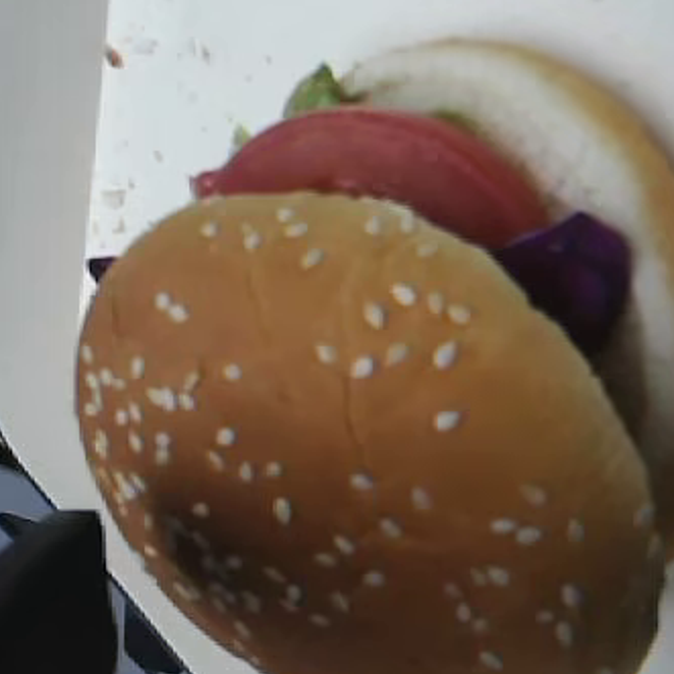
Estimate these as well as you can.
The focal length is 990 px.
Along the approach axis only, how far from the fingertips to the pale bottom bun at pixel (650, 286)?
1.6cm
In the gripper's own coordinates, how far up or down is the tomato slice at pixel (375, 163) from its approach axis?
up 4.5cm
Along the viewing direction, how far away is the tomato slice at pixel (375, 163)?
13.1cm
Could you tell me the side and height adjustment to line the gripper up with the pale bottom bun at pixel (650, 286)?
right 3.0cm and up 3.3cm
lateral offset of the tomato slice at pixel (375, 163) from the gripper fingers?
left 0.4cm
